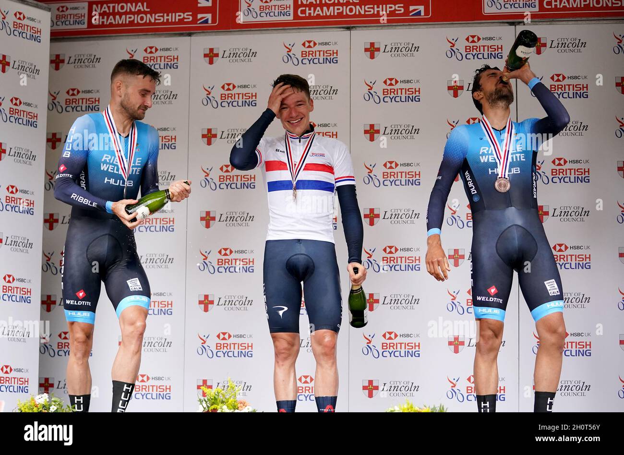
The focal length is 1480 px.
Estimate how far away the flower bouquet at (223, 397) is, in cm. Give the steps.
Opposite edges: (199, 409), (255, 409)
Real span: about 31.1 cm
Apparent span = 255 - 199 = 56 px
Distance = focal length * real span / apparent span = 1480 * 31.1 / 56 = 821.9 cm
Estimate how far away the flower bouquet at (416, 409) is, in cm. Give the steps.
Opposite edges: (386, 409), (446, 409)
Real span: about 29.3 cm
Apparent span = 446 - 386 = 60 px
Distance = focal length * real span / apparent span = 1480 * 29.3 / 60 = 722.7 cm
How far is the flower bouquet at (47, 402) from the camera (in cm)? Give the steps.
Opposite edges: (14, 409), (72, 409)
Real span: about 32.7 cm
Apparent span = 72 - 14 = 58 px
Distance = focal length * real span / apparent span = 1480 * 32.7 / 58 = 834.4 cm
